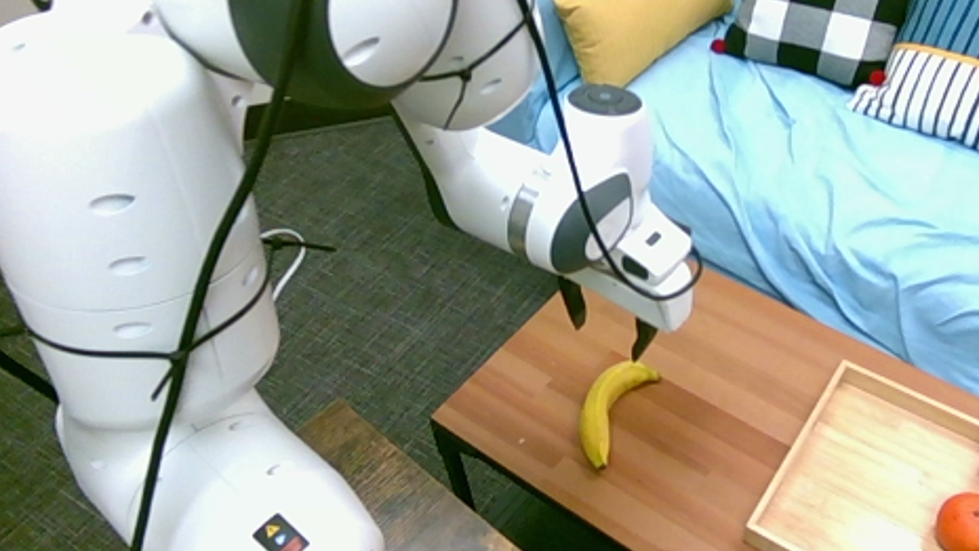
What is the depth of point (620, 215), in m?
0.767
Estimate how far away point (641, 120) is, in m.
0.769
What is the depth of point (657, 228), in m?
0.863
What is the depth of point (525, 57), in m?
0.545
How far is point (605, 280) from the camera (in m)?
0.926
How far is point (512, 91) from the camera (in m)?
0.552
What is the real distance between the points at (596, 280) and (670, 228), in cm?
11.6
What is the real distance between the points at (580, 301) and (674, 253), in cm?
19.1
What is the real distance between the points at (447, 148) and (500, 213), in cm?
7.4
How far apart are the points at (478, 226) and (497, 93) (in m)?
0.247
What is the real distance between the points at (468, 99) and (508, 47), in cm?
4.1
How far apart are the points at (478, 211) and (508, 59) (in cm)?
25.1
